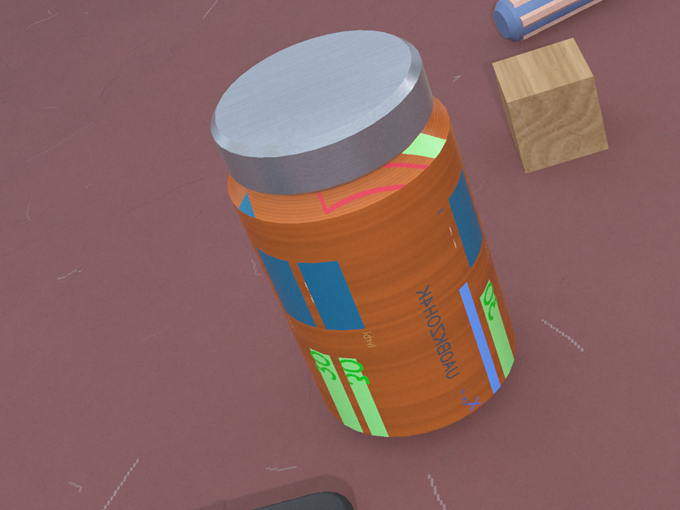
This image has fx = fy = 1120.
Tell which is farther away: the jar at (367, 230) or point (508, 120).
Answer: Of the jar at (367, 230) and point (508, 120), the camera is farther from point (508, 120).
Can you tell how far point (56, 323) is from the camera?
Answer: Point (56, 323) lies at roughly 42.2 cm from the camera.
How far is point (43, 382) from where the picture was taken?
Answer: Measured from the camera, point (43, 382) is 39.6 cm away.
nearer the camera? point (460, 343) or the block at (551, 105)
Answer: Of the block at (551, 105) and point (460, 343), the one nearer the lens is point (460, 343).
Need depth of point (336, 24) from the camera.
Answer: Point (336, 24) lies at roughly 54.8 cm from the camera.
